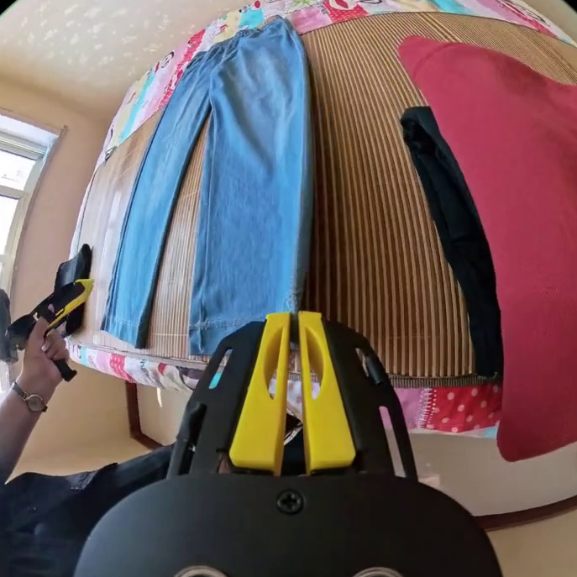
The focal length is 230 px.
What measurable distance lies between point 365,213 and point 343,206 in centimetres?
3.0

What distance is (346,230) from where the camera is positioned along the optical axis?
0.894ft

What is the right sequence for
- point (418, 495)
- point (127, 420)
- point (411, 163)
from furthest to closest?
point (127, 420)
point (411, 163)
point (418, 495)

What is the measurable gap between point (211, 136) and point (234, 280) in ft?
1.08

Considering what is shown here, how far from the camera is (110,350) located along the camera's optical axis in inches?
19.00

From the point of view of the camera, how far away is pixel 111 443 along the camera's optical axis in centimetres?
118.1

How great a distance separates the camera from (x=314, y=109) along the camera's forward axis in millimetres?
335

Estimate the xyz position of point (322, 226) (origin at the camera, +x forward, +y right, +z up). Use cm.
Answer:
(28.7, 4.1, 7.8)

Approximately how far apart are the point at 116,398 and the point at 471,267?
79.50 inches

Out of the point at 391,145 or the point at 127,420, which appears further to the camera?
the point at 127,420

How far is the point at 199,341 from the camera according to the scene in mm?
318

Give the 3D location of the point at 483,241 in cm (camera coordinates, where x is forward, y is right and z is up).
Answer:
(18.6, 19.3, 5.4)

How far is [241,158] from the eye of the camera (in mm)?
355

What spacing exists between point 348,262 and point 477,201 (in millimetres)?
152

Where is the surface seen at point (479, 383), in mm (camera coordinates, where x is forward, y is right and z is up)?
(180, 199, -90)

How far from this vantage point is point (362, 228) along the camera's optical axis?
264 mm

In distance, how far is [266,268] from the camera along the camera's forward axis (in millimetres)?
290

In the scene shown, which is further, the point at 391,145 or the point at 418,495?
the point at 391,145

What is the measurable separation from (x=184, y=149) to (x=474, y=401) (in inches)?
26.43

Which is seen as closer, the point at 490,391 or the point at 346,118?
the point at 490,391

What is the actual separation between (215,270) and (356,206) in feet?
0.69

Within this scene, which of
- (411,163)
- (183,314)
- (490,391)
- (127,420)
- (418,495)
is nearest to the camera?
(418,495)

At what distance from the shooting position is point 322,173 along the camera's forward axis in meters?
0.30
